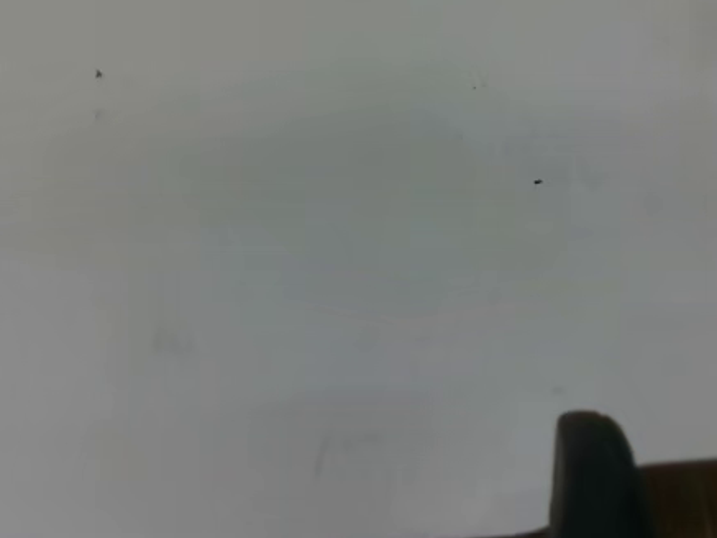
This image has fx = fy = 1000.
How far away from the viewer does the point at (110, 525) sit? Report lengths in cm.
44cm
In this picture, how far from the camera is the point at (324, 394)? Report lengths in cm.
45cm
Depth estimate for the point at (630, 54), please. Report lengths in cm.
47cm
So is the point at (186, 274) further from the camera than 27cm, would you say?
Yes
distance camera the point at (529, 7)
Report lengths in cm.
48cm
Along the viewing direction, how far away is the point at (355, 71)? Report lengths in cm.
47cm
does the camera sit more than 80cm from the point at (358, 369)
No
